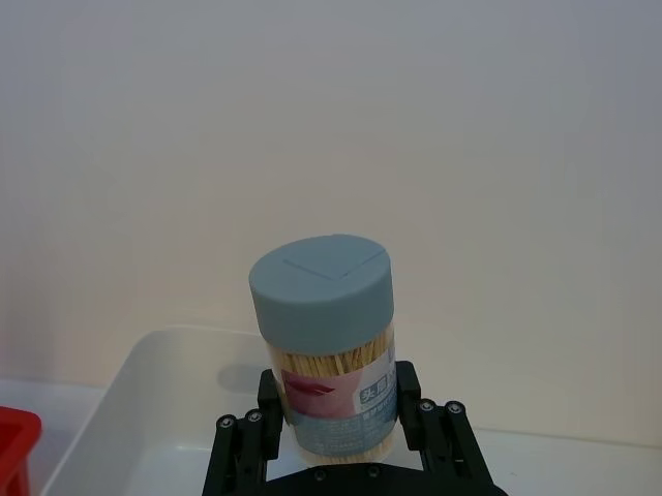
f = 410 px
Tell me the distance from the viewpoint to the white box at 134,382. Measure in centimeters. 28.3 centimeters
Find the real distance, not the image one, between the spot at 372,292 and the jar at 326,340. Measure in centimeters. 1.9 centimeters
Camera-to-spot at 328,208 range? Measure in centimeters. 31.4 centimeters
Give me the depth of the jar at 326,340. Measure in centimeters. 11.5 centimeters
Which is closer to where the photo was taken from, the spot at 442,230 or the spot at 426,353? the spot at 442,230
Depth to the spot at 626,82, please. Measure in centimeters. 28.5 centimeters
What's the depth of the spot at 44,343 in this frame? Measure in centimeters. 35.3 centimeters
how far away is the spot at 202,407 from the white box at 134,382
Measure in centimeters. 6.7 centimeters
